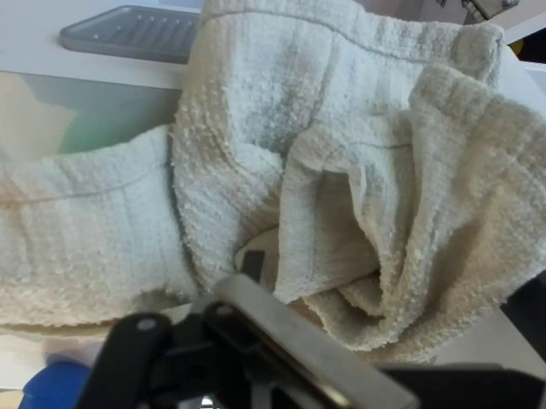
Work out how far the spot at <503, 378> is from the camera's viewpoint. (Unit: millimeters) Number only. 89
Need depth of the folded towel located at <300, 102> from the camera. (Unit: millimeters) Number only. 162
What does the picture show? A crumpled, cream-coloured cloth lies across a light surface, with a blurry dark gripper in front of it and a grey ridged object behind.
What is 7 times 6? Seven times six is 42.
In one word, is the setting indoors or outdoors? Indoors
Tell me the distance from the camera to the spot at <312, 176>. (Unit: millimeters) Number only. 164
